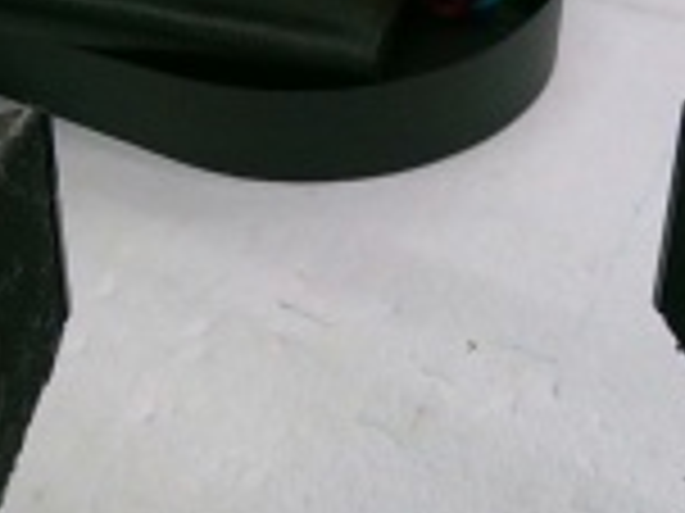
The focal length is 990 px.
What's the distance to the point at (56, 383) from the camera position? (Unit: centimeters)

From the lens, the point at (56, 383) is about 22.0 centimeters away.

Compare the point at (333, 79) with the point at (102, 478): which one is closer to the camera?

Checking the point at (333, 79) against the point at (102, 478), the one with less depth is the point at (102, 478).

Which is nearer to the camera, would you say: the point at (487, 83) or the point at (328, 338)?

Between the point at (487, 83) and the point at (328, 338), the one that comes first in depth is the point at (328, 338).

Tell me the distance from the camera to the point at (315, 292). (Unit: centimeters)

In this image, the depth of the point at (315, 292) is roughly 23.9 centimeters.

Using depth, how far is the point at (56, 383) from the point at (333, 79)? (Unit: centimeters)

The distance separating the point at (56, 383) and the point at (333, 79) is roughly 10.4 centimeters.

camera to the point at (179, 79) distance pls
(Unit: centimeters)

The point at (179, 79) sits 25.8 centimeters from the camera.

